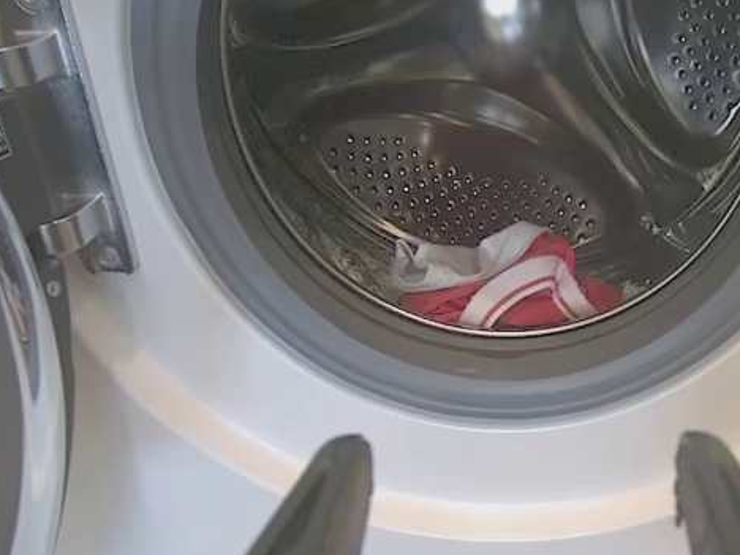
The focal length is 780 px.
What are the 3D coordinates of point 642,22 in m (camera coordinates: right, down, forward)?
(0.130, -0.123, 0.368)

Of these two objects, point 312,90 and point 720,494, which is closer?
point 720,494

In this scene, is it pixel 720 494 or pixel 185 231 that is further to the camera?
pixel 185 231

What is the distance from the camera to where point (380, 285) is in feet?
1.543

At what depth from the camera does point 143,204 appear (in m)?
0.422

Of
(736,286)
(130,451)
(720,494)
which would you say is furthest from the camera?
(130,451)

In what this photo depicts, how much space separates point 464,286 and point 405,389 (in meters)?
0.070

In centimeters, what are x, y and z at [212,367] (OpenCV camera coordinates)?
(-8.7, 5.3, 46.3)

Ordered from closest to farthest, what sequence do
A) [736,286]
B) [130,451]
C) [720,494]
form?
[720,494] < [736,286] < [130,451]

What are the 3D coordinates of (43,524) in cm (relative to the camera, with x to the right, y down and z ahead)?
(-10.8, 8.3, 27.7)

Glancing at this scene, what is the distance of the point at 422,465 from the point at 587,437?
0.103 meters

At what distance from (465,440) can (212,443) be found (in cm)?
14.6

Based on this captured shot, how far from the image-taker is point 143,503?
50.1 cm

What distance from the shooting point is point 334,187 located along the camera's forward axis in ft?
1.475

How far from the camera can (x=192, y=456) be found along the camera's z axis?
474mm

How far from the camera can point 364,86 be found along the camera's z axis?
0.418 metres

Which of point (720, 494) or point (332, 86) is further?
point (332, 86)

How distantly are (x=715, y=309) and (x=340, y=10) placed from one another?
24.2 cm

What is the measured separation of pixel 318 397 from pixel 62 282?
0.143m

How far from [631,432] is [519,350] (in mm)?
84

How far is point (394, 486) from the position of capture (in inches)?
19.10

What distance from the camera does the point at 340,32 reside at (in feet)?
1.322

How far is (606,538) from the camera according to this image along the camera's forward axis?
0.454 meters
